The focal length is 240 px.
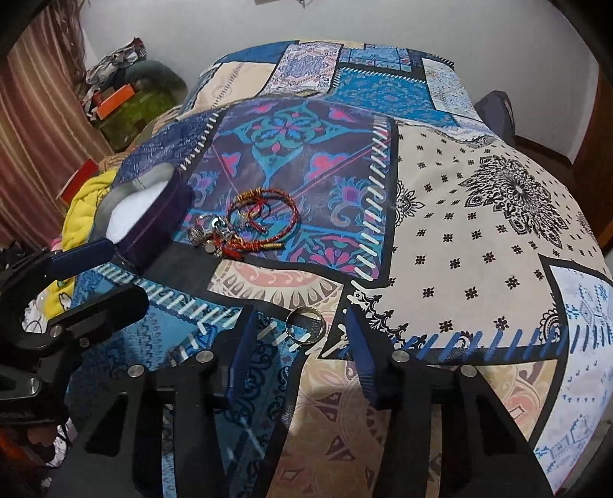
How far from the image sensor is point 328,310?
5.30 inches

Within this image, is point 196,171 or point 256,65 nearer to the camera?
point 196,171

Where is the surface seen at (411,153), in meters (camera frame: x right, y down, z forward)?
(0.096, -0.085, 0.174)

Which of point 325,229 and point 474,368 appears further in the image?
point 325,229

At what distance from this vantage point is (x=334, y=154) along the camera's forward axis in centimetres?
18.7

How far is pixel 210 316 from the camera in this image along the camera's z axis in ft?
0.443

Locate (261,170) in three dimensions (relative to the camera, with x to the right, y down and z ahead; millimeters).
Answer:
(-32, -73, 198)

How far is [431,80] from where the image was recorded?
401 mm

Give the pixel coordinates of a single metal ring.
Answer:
(306, 325)

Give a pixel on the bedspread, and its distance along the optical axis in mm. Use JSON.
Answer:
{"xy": [478, 230], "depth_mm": 107}

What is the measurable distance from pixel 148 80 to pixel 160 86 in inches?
5.31

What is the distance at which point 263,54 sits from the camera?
0.514 metres

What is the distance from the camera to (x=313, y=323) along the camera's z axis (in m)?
0.131

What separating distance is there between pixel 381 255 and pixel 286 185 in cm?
9.4

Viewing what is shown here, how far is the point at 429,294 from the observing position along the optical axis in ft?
0.345

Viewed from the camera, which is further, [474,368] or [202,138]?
[202,138]

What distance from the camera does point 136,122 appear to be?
0.928 m

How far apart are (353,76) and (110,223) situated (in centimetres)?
56.5

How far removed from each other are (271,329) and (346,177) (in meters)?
0.128
